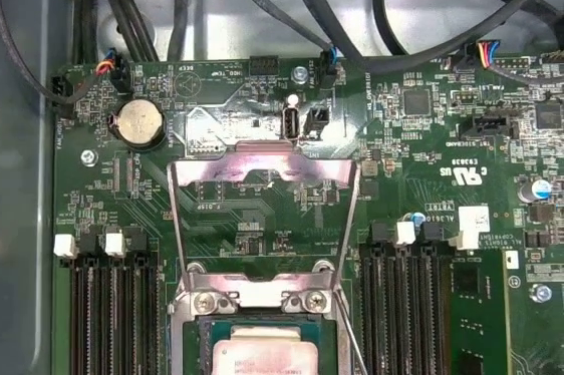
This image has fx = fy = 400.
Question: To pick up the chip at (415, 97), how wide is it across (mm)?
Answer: 12 mm.

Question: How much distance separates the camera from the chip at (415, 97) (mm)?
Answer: 176 mm.

